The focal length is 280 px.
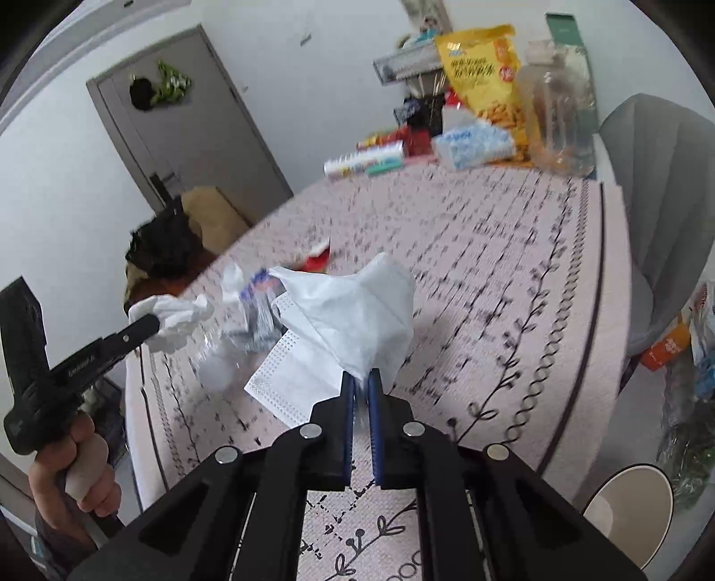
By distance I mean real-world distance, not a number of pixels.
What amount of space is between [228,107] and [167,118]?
43.4 cm

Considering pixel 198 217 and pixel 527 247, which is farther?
pixel 198 217

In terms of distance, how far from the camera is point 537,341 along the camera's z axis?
17.1 centimetres

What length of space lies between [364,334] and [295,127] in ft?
5.34

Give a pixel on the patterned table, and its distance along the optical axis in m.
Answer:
(513, 277), 0.220 m

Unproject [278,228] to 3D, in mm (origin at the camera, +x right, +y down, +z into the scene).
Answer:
(-161, -158, 524)

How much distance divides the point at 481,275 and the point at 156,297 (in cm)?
29.8

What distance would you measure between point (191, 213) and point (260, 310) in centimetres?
71.4

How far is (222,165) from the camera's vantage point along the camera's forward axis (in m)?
1.47

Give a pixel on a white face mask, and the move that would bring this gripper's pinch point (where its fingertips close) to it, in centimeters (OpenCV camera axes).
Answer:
(357, 313), offset (-0.1, -3.3, -0.5)

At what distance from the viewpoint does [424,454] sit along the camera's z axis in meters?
0.06

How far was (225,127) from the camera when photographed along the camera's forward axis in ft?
4.52

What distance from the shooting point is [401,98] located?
81.9cm

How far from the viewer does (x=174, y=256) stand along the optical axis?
2.268ft

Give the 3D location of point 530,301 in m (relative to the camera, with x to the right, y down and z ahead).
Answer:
(0.144, -0.004, 0.196)

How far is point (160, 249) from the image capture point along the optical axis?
2.219ft

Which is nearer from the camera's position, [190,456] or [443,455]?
[443,455]

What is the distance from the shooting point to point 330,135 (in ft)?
3.96

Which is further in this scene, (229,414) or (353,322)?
(229,414)
